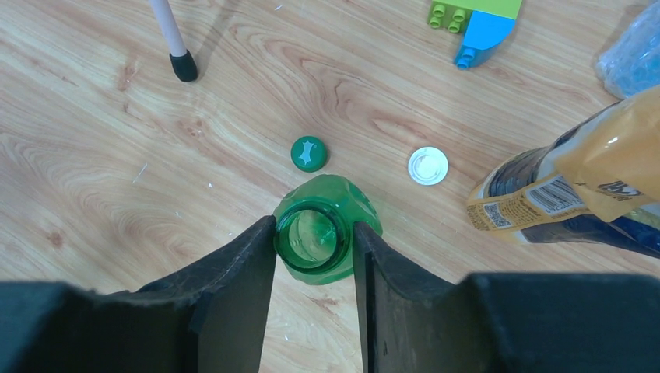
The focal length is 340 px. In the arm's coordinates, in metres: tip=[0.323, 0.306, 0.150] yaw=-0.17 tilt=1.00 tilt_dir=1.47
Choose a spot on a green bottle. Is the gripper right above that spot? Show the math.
Green bottle: at (321, 207)
Spot straight below the gripper: (313, 224)
Gap right in the picture ≈ 0.004 m
Gap up in the picture ≈ 0.008 m
Picture right, in the arm's axes = (cos(yaw), sin(yaw)) = (cos(-0.17), sin(-0.17)) = (0.986, -0.169)
Picture up, in the arm's axes = (-sin(yaw), cos(yaw)) = (0.169, 0.986)
Move = gap right × picture right + gap up × picture up = 0.004 × (0.986, -0.169) + 0.008 × (0.169, 0.986) = (0.005, 0.007) m
Target = tip + move = (0.323, 0.306) + (0.005, 0.007) = (0.328, 0.313) m
Length of the move = √(0.005² + 0.007²) = 0.009 m
Lined up (within 0.02 m)? 0.009 < 0.02, so yes
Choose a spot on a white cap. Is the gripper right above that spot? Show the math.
White cap: at (427, 163)
Spot straight below the gripper: (313, 224)
Gap right in the picture ≈ 0.072 m
Gap up in the picture ≈ 0.048 m
Picture right, in the arm's axes = (cos(yaw), sin(yaw)) = (cos(-0.17), sin(-0.17)) = (0.986, -0.169)
Picture up, in the arm's axes = (-sin(yaw), cos(yaw)) = (0.169, 0.986)
Move = gap right × picture right + gap up × picture up = 0.072 × (0.986, -0.169) + 0.048 × (0.169, 0.986) = (0.079, 0.035) m
Target = tip + move = (0.323, 0.306) + (0.079, 0.035) = (0.402, 0.341) m
Length of the move = √(0.079² + 0.035²) = 0.086 m
Lined up (within 0.02 m)? 0.086 ≥ 0.02, so no
